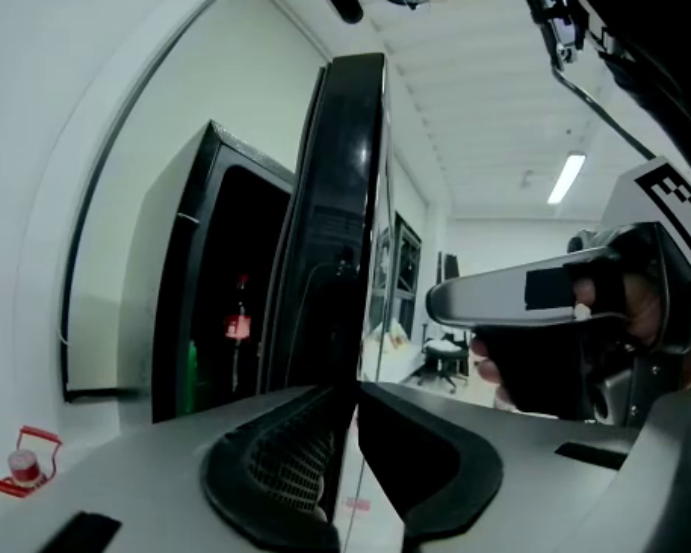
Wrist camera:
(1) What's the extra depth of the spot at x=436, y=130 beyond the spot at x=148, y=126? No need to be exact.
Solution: about 176 cm
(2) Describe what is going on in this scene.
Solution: A gripper is at the edge of a dark door that stands open on a small fridge with bottles inside. On the right, a person's hand is around a grey and black handheld device. Behind them is a bright white room with a ceiling light and an office chair.
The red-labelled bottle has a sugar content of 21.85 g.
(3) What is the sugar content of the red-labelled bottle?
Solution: The red-labelled bottle has a sugar content of 21.85 g.
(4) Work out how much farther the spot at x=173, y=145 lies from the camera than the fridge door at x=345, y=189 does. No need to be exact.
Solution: about 54 cm
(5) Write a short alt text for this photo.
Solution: A wide-angle gripper view of an open small fridge with bottles inside, in a white room.
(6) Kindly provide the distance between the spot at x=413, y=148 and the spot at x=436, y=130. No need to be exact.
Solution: about 37 cm
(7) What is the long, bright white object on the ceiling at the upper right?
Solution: A light fixture
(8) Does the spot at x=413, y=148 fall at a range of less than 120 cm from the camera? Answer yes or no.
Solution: no
